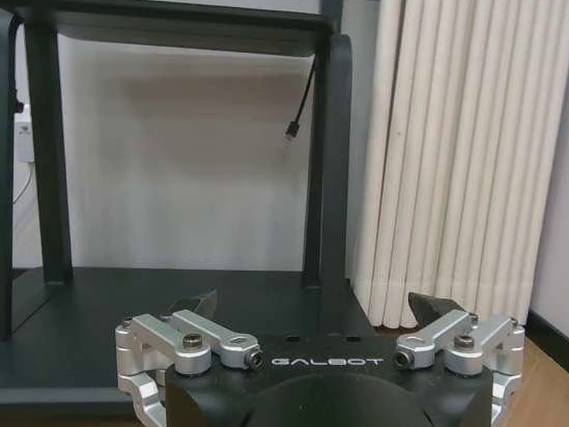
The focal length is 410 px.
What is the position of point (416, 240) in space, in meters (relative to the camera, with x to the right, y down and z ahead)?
(0.265, 0.056, 0.813)

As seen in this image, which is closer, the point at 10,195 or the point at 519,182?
the point at 10,195

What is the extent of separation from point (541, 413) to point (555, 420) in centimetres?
2.0

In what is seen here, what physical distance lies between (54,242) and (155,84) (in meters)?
0.38

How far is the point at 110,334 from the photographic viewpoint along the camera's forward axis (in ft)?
2.15

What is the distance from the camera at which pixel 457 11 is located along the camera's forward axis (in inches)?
28.30

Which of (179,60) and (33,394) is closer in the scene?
(33,394)

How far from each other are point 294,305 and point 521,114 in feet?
1.89

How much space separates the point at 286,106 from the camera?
894 mm

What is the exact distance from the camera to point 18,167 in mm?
899

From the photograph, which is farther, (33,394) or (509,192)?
(509,192)

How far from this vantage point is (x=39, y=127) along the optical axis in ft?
2.45

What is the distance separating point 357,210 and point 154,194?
46.3 cm

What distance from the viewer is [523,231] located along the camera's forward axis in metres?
0.82

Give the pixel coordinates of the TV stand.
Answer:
(174, 297)

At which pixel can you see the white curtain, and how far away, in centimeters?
(464,132), 77.1 centimeters

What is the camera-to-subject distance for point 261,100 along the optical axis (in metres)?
0.89

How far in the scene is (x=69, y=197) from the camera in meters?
0.92

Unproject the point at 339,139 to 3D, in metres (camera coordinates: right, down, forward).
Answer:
(0.088, -0.119, 0.651)
